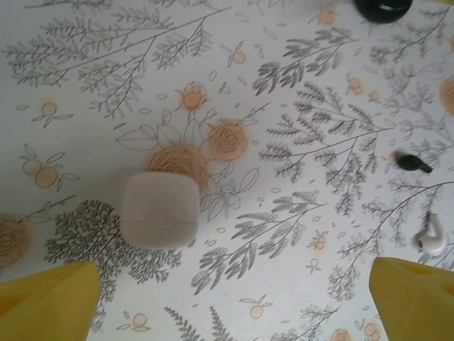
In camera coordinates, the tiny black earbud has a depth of 0.215 metres.
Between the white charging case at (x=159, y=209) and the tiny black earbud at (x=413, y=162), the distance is 0.195 metres.
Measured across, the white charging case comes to 0.044 metres.
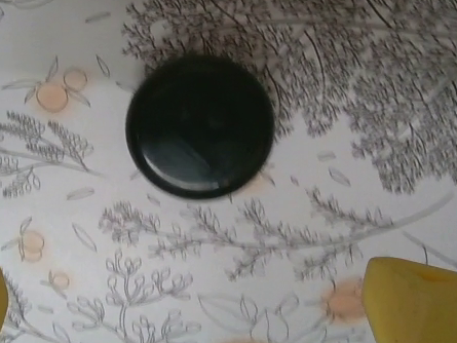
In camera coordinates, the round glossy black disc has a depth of 0.129 metres.
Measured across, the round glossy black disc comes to 0.048 metres.
